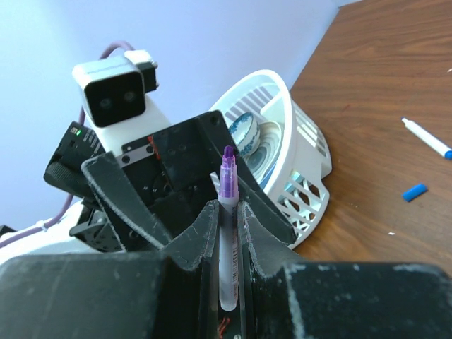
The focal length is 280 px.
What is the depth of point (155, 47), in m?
0.651
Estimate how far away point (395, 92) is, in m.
0.488
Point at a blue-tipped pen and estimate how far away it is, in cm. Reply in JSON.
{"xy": [427, 139], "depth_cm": 39.9}
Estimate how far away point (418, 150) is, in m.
0.411
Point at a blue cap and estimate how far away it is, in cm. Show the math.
Pixel: (414, 191)
Edges: (404, 198), (425, 185)
Size in the image = √((425 − 404)² + (198 − 185)²) = 25 px
Physical size ≈ 3.2 cm
Distance from the camera = focal length × physical size / size in the image = 280 × 3.2 / 25 = 35.8 cm
